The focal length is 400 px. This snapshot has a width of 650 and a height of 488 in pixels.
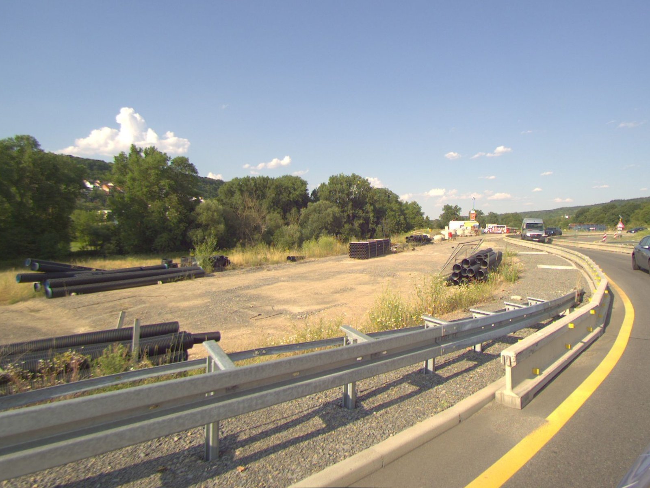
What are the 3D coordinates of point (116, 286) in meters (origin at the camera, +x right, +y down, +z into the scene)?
(-8.30, 1.65, 16.48)

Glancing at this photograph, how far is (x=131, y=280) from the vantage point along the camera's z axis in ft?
55.5

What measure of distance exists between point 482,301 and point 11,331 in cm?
1140

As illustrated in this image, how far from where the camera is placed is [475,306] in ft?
30.0

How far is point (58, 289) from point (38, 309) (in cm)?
159

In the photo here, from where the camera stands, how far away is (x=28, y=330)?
33.3ft

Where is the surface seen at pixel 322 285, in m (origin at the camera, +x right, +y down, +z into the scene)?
(-0.09, 1.58, 15.89)

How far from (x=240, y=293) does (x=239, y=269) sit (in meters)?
6.77

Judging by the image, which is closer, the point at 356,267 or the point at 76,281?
the point at 76,281

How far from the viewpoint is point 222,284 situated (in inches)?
670

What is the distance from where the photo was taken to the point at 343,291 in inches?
579

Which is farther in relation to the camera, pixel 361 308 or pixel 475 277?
pixel 475 277

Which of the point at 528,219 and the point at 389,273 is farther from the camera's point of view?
the point at 528,219

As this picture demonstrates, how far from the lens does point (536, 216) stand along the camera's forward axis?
42.7 metres

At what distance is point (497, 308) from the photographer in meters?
8.77

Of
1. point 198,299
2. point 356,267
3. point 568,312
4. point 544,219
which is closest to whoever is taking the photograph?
point 568,312

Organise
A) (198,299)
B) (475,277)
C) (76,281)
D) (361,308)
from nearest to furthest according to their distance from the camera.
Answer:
(361,308) < (475,277) < (198,299) < (76,281)

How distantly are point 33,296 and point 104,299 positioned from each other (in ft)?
11.0

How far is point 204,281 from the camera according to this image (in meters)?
18.1

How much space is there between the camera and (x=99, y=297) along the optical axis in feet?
48.1

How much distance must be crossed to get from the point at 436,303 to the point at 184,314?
273 inches

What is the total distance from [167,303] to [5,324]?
4.01m

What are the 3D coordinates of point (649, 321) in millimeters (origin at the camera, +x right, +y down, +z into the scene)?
(5918, 1363, 7110)
